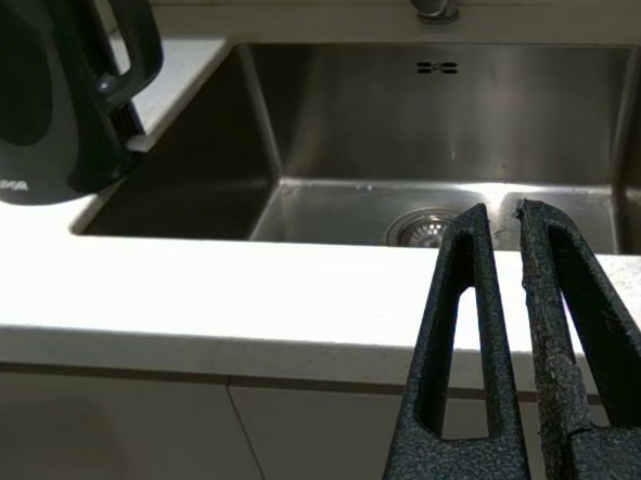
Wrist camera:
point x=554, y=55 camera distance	755 millimeters
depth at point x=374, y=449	535 millimeters
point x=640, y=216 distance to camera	679 millimeters
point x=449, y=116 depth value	838 millimeters
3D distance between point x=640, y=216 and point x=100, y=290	508 millimeters
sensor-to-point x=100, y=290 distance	522 millimeters
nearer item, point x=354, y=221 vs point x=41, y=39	point x=41, y=39
